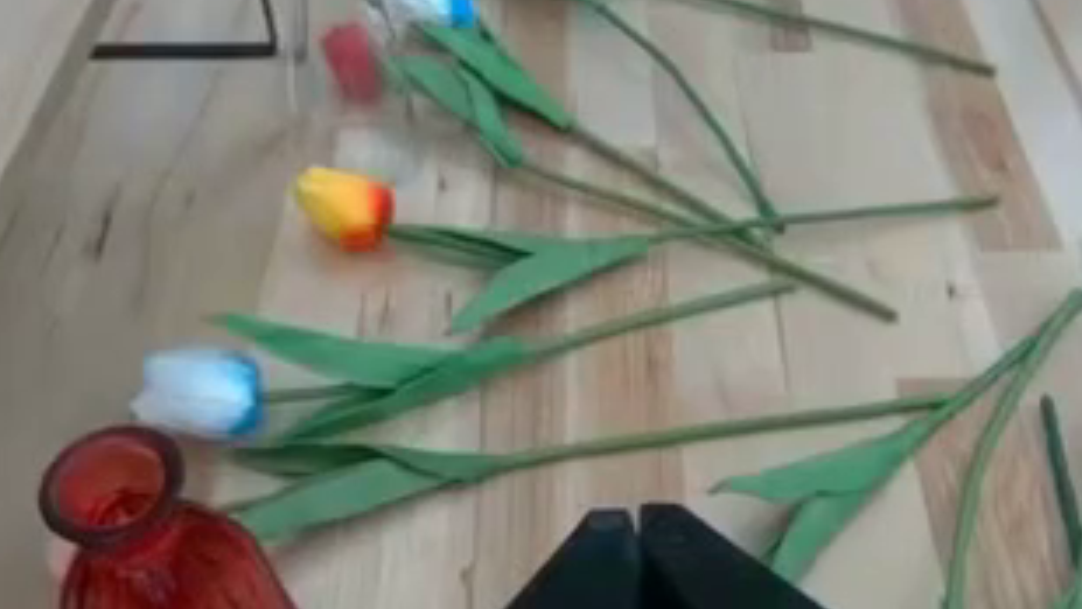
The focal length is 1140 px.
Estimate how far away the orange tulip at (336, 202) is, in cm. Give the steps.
Real size ~ 4.5 cm
Edges: (296, 183), (383, 226)
Apparent size = sqrt((383 - 296)**2 + (226 - 183)**2) = 97 px
Distance from the camera = focal length * real size / apparent size = 1140 * 4.5 / 97 = 52.9 cm
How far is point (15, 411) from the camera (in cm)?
44.8
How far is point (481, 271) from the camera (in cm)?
49.6
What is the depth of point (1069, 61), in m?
0.595
